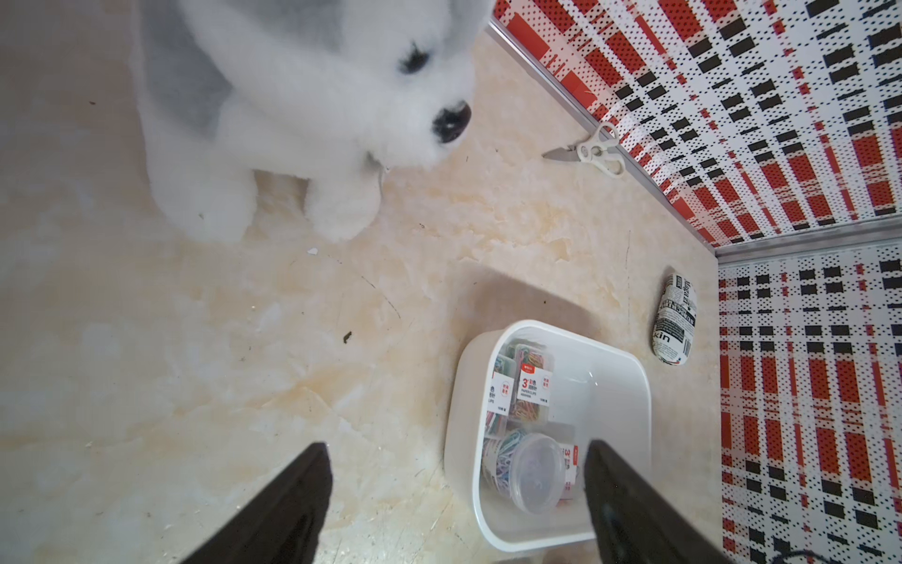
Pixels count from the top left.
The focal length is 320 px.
Query: Which side edge of the image is the box at (630,390) close to, left or right?
Options: left | right
Result: right
Query: If this photo were rotated 90 degrees counterclockwise, would the box at (630,390) end up nearer the top or bottom?
Options: bottom | top
Result: top
